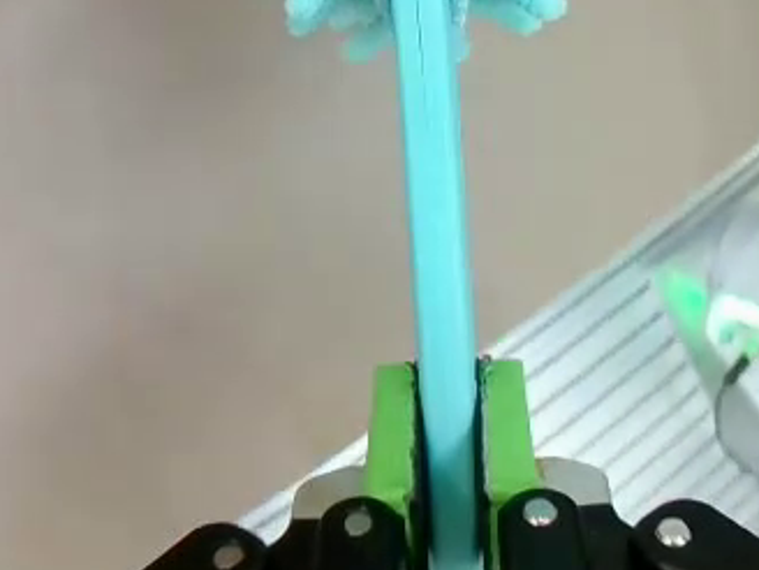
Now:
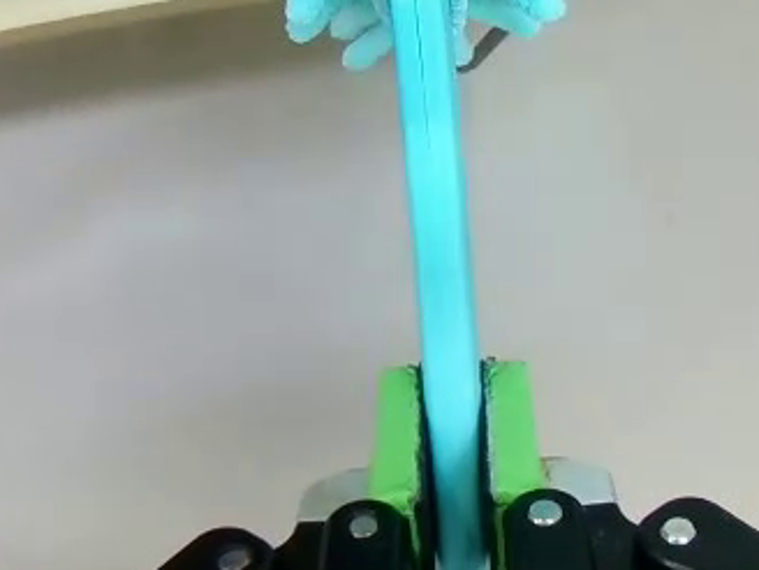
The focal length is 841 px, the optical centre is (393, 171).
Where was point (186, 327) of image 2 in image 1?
out of view
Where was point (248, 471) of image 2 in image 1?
[238, 97]
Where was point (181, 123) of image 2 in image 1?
out of view
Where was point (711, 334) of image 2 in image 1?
out of view
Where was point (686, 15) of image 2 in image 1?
out of view
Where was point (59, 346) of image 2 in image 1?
[46, 48]
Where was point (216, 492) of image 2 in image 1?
[217, 125]
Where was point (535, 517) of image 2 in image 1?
on the gripper
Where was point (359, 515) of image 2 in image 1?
on the gripper
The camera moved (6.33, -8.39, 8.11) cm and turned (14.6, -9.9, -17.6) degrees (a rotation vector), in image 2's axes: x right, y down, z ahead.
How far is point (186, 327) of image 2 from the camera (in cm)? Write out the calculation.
Match in image 1: out of view, so can't triangulate
Depth ≈ 40.3 cm
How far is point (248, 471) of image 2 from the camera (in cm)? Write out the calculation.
Match in image 1: (238, 97)
Lens distortion: too large to triangulate
Depth ≈ 39.8 cm
